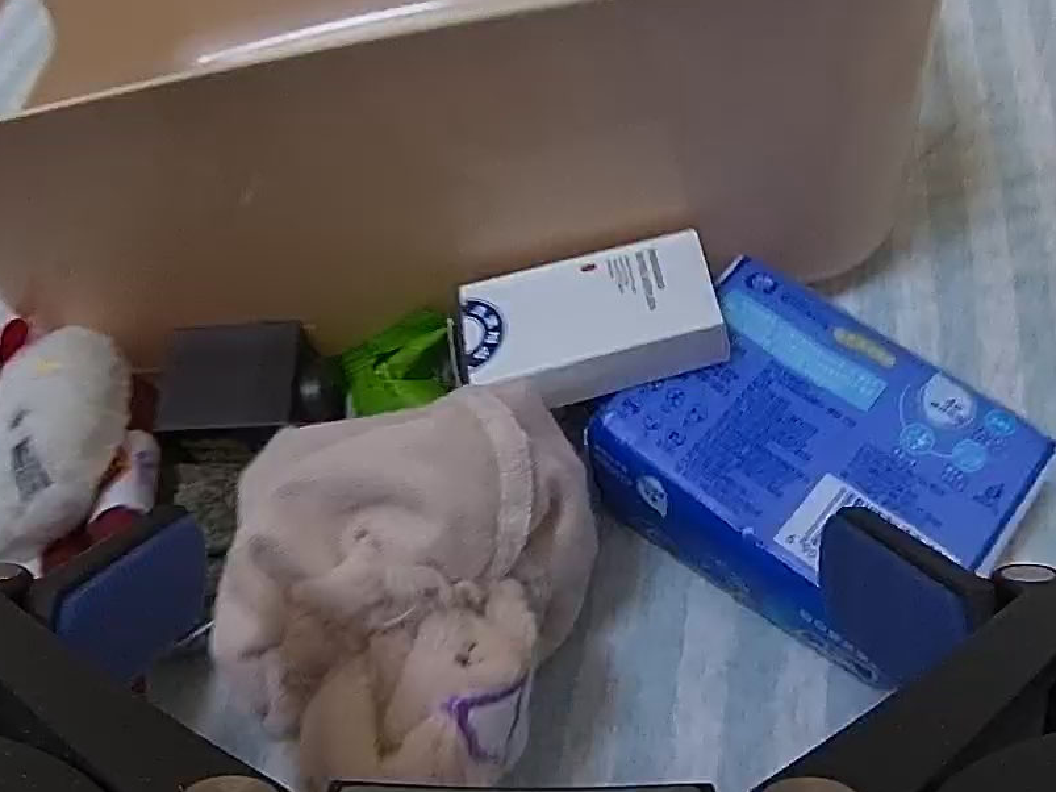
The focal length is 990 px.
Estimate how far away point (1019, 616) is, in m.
0.081
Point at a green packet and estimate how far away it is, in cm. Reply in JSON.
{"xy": [399, 372], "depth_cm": 25.1}
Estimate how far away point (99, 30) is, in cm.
35.7
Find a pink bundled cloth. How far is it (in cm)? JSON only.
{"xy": [399, 550], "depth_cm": 17.6}
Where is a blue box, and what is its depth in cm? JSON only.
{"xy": [819, 444], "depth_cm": 21.2}
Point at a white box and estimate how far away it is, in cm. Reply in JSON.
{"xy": [599, 319], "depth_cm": 22.6}
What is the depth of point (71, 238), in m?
0.234
